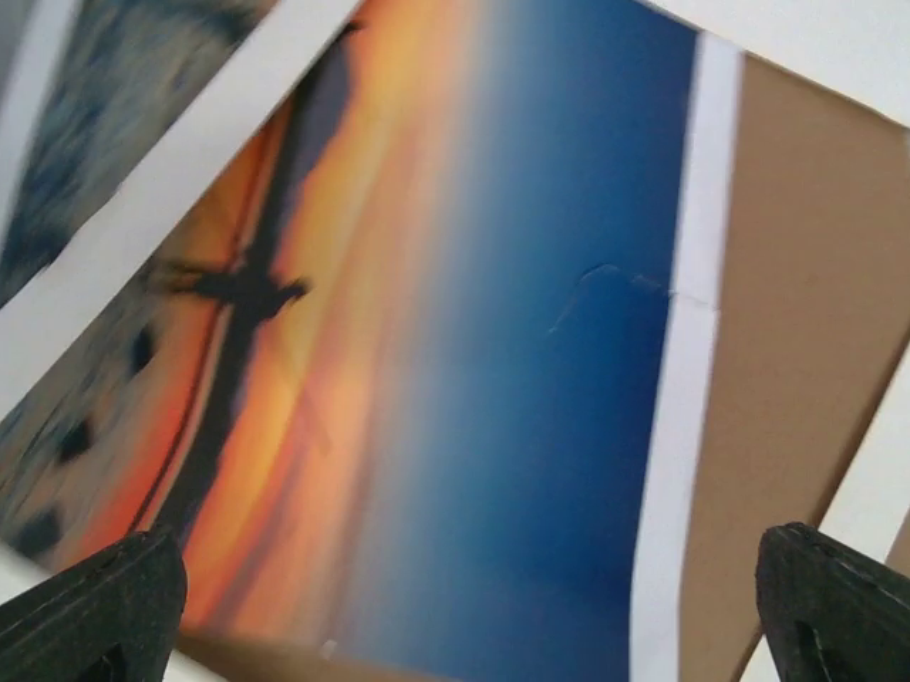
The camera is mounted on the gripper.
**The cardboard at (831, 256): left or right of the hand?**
right

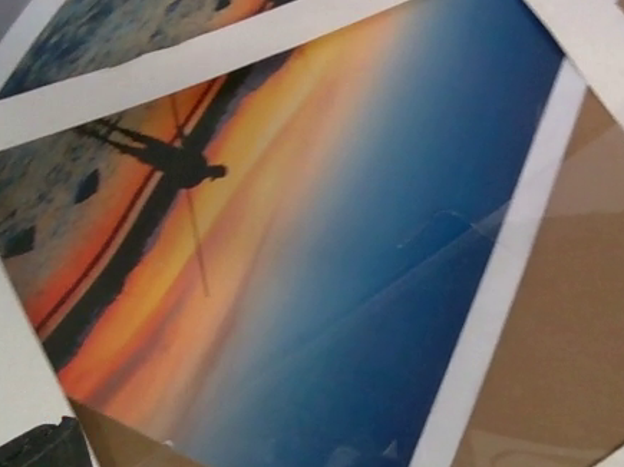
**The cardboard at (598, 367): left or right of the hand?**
right

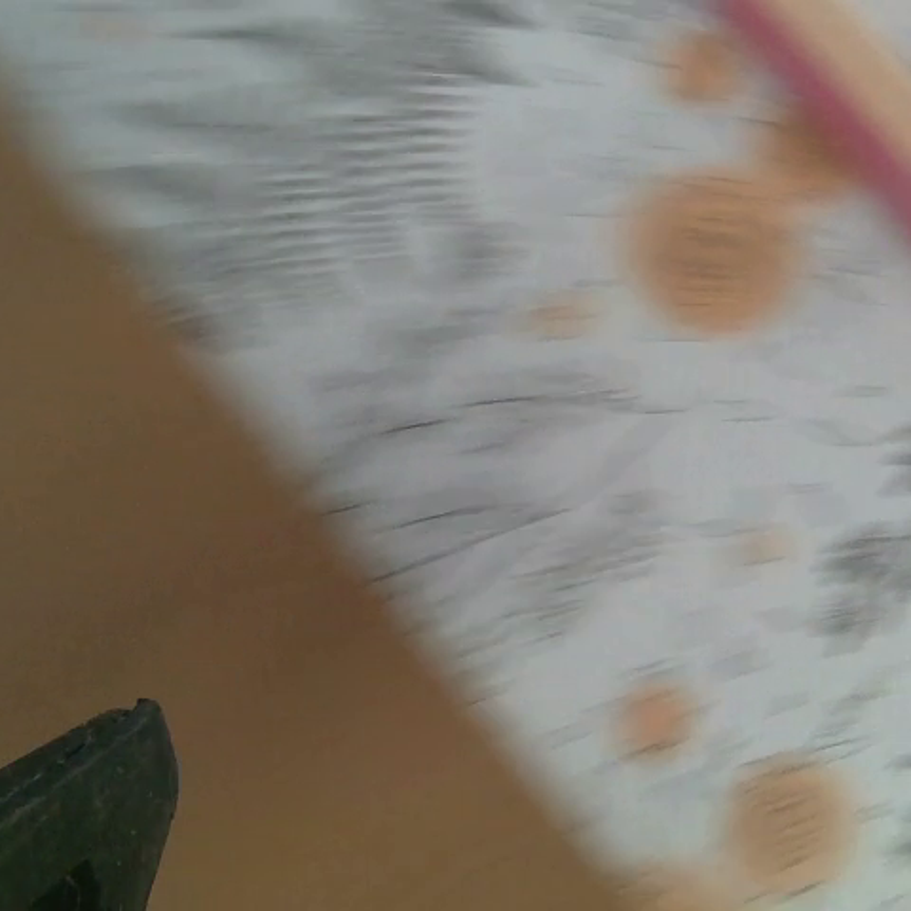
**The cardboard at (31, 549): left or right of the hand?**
left

